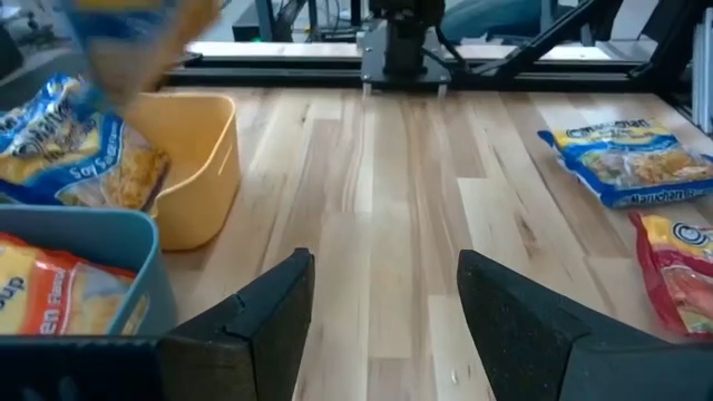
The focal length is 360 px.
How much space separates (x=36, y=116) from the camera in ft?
0.909

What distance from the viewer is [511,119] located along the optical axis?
46.8cm

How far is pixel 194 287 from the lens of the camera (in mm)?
280

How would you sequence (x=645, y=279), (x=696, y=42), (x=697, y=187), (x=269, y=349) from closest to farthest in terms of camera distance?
(x=269, y=349) < (x=645, y=279) < (x=697, y=187) < (x=696, y=42)

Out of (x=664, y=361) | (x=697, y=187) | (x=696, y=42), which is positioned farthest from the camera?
(x=696, y=42)

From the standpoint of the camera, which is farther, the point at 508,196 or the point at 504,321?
the point at 508,196

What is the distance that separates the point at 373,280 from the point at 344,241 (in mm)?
48

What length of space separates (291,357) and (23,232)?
264mm

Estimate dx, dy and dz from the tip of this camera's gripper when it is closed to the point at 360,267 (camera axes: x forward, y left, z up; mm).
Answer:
(185, 9, -33)

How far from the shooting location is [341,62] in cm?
56.4

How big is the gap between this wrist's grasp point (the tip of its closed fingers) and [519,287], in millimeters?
40

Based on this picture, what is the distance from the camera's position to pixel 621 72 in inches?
20.90

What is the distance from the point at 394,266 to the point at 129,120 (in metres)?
0.291

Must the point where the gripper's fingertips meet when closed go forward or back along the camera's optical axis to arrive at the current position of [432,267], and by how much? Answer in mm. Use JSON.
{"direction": "forward", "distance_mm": 185}

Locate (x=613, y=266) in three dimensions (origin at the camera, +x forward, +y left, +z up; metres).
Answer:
(0.294, -0.209, -0.052)

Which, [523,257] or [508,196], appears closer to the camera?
[523,257]

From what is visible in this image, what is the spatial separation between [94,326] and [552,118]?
518 mm

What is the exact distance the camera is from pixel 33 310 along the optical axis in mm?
198

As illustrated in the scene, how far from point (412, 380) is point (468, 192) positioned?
19.8 cm

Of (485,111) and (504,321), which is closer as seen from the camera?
(504,321)

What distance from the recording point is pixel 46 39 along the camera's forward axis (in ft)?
10.280

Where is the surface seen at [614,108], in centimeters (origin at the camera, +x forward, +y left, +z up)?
(48.9, -35.0, 13.1)

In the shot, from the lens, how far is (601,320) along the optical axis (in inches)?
2.54

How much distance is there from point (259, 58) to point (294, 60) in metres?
0.060

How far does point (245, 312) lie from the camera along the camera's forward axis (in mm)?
66

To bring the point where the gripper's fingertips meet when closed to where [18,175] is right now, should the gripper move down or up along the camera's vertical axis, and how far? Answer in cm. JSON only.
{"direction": "up", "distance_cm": 3.9}

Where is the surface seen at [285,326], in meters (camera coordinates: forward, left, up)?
(0.075, 0.015, -0.026)
